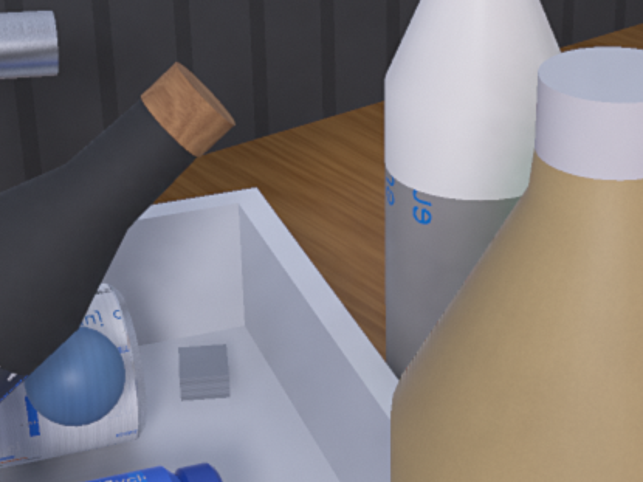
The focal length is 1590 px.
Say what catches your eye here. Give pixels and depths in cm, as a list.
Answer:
- block (203, 372): 77.4 cm

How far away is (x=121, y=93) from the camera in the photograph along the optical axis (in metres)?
0.99

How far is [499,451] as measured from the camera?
0.32m

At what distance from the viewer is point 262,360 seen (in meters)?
0.81

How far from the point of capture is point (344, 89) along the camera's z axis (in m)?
1.10

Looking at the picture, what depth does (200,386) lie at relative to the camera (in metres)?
0.77

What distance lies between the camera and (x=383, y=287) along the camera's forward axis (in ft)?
2.88

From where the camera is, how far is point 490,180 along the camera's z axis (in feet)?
2.06

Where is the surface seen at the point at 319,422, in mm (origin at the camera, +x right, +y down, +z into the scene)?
(-1, 83, 728)

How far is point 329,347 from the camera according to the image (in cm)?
69.3
